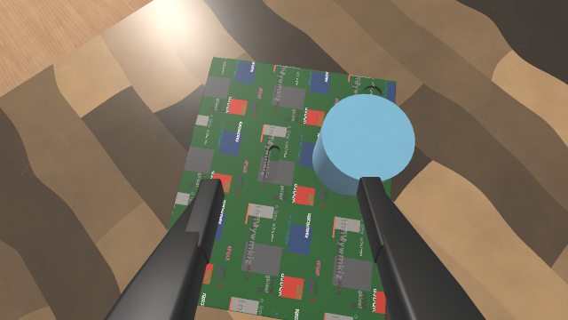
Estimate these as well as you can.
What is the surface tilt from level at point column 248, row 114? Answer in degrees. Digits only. 0
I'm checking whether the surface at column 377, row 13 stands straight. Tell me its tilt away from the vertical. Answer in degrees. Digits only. 90
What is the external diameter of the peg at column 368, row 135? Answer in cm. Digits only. 5
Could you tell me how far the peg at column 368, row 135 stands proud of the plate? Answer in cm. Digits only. 5
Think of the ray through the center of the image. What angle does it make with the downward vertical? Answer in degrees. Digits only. 16
